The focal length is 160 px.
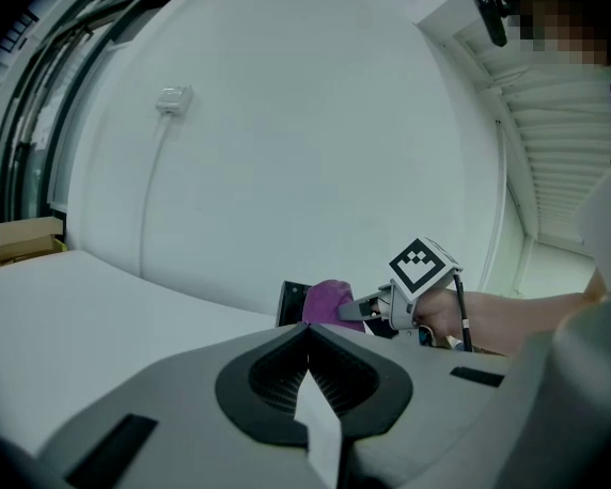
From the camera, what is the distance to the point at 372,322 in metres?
0.218

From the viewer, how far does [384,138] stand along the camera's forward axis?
0.463 meters

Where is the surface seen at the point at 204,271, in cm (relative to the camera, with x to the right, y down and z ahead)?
(-27.9, 7.4, 39.9)

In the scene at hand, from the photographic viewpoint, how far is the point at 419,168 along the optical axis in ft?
1.711

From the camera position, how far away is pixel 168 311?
0.854 feet

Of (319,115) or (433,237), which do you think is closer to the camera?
(319,115)

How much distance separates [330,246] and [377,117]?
0.472 metres

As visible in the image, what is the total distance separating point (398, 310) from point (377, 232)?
39.2 cm

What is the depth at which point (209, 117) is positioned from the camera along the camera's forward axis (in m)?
0.334

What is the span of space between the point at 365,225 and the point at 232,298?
462mm

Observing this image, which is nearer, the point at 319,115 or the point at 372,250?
the point at 319,115

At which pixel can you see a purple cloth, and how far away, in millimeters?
[326, 301], 278 millimeters

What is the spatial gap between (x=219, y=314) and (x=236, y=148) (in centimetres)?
41.0

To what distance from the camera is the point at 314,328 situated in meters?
0.095

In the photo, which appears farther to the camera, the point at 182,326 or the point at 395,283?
the point at 182,326

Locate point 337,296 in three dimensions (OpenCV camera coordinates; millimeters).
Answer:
(57, 93, 277)

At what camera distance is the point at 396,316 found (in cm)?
16.3

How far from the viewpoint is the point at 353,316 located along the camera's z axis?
23.1 cm
